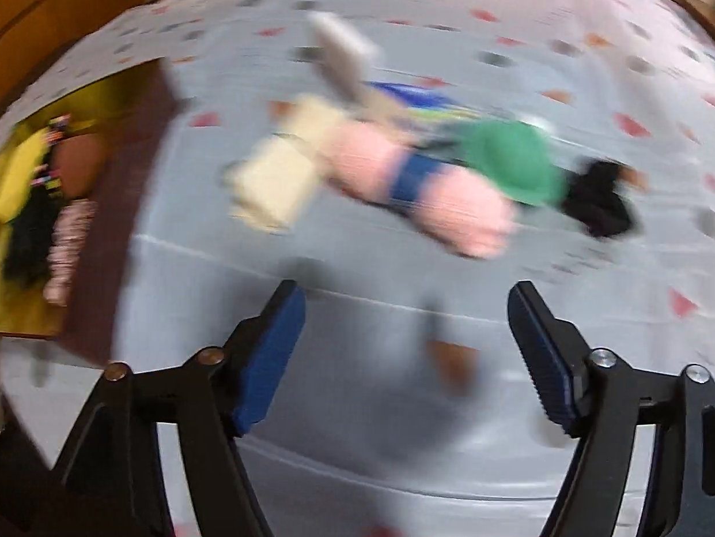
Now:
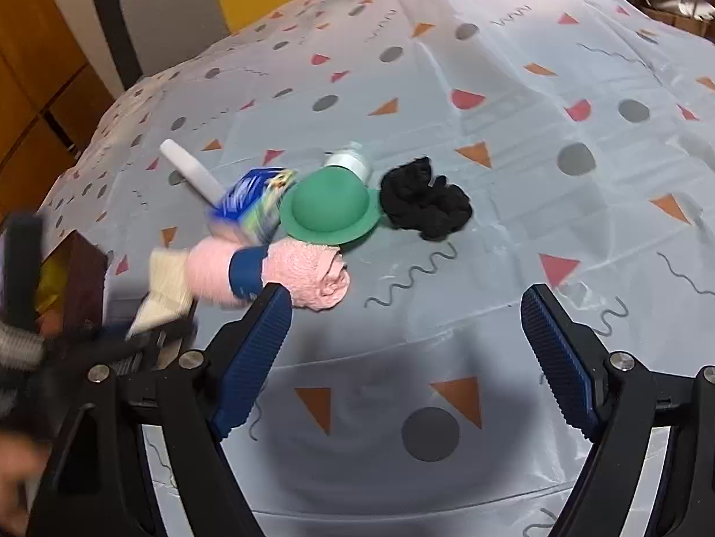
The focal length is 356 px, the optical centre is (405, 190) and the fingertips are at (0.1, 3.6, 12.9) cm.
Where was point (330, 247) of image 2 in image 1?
[503, 199]
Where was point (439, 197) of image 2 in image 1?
[613, 202]
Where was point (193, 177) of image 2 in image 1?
[361, 61]
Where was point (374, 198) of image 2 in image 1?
[554, 174]
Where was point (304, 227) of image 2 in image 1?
[493, 166]
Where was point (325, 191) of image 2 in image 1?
[523, 143]
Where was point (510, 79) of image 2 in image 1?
[668, 128]
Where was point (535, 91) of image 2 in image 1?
[684, 149]
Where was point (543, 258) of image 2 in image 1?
[671, 292]
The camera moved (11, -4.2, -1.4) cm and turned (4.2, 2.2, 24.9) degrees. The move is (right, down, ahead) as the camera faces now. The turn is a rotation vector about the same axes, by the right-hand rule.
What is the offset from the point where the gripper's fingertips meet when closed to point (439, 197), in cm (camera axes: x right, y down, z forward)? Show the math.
Match in image 1: (613, 202)
Lens distortion: too large to triangulate
Estimated depth: about 24.3 cm
Right of the camera = (x - centre x) * depth / focal length = (439 - 405) * 24.3 / 356 = 2.3 cm
Down from the camera = (y - centre y) * depth / focal length = (197 - 190) * 24.3 / 356 = 0.5 cm
From the fingertips = (right, down, depth) - fingertips = (2.3, 0.5, 24.3) - (0.1, 3.6, 12.9) = (2.2, -3.1, 11.4) cm
Between the fingers? no
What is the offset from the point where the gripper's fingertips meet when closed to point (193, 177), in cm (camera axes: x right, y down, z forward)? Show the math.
Match in image 1: (361, 61)
Lens distortion: too large to triangulate
Estimated depth: about 27.5 cm
Right of the camera: about -18.8 cm
Down from the camera: about -1.2 cm
From the fingertips = (right, down, depth) - fingertips = (-18.8, -1.2, 27.5) - (0.1, 3.6, 12.9) = (-18.9, -4.8, 14.6) cm
Between the fingers? no
